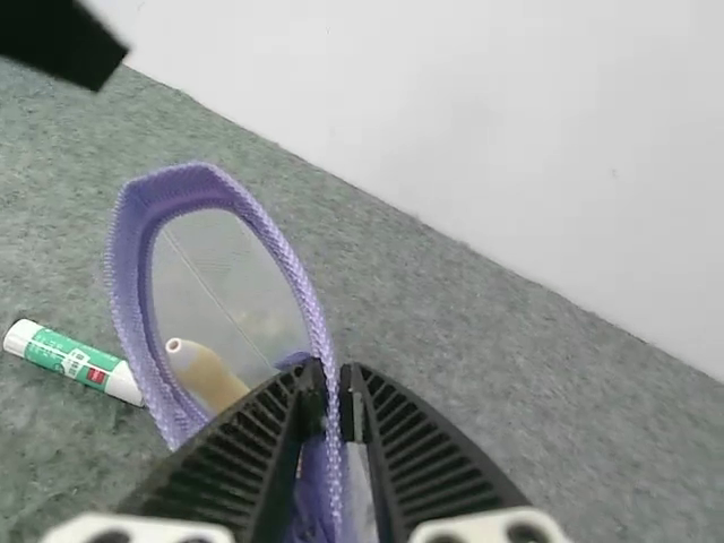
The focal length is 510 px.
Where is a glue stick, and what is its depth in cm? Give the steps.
Pixel: (68, 360)
Edge pixels: (71, 378), (85, 346)
Apparent span = sqrt((85 - 71)^2 + (378 - 346)^2) = 35 px
Actual span: about 1.8 cm
Depth = focal length * actual span / apparent span = 510 * 1.8 / 35 = 26.2 cm
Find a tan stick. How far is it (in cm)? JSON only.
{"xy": [205, 377], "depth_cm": 15.8}
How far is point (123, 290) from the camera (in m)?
0.148
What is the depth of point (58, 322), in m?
0.308
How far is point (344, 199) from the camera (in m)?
0.481
